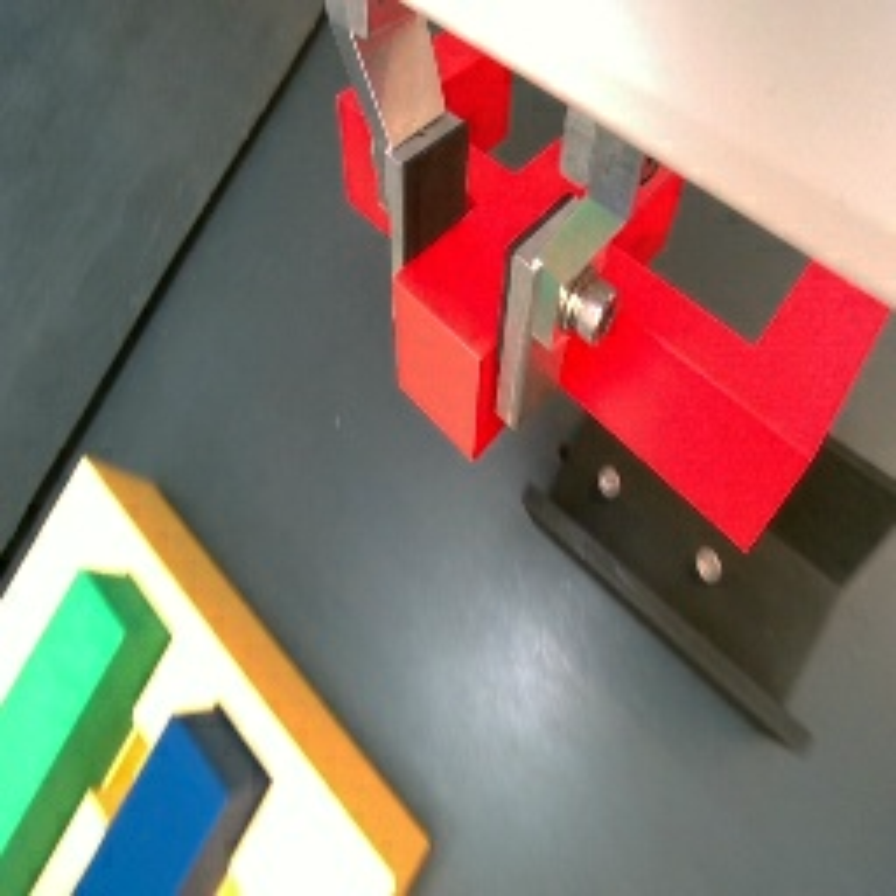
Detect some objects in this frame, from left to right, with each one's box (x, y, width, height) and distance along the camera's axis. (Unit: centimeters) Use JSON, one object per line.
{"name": "green block", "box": [0, 574, 172, 322], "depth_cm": 23.3}
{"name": "wooden puzzle board", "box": [0, 458, 427, 438], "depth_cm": 22.2}
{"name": "blue block", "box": [77, 707, 193, 189], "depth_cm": 21.0}
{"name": "black metal bracket", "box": [525, 420, 371, 329], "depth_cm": 23.7}

